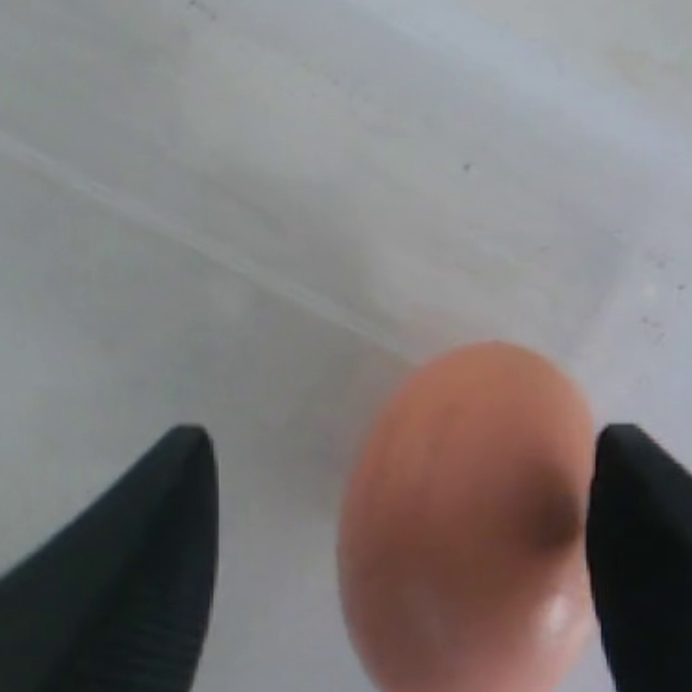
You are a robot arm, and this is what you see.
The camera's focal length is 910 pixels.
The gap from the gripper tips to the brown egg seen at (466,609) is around 0.019 m.
